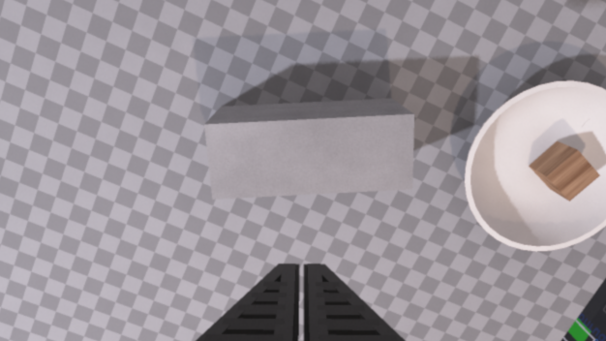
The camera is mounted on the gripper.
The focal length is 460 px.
(1) Please report the distance between the lens and the bowl @ [518, 187]. Answer in centimetres. Roughly is fine.
Solution: 28
(2) I want to know how far the block @ [310, 148] is from the camera. Answer in centimetres. Roughly is fine.
Solution: 22
(3) I want to know how far the surface at [572, 232] is from the camera. Answer in centimetres. Roughly is fine.
Solution: 27
(4) I want to know how far the surface at [29, 103] is from the camera. Answer in centimetres. Roughly is fine.
Solution: 26
(5) distance camera the surface at [308, 26]
Answer in centimetres. Roughly is fine.
Solution: 25
(6) Estimate, in the real 3D scene, the distance from the block @ [310, 148] to the surface at [163, 224]. Answer in centimetres. Roughly is fine.
Solution: 12
(7) Give me the depth of the surface at [313, 169]. Answer in centimetres. Roughly is fine.
Solution: 22
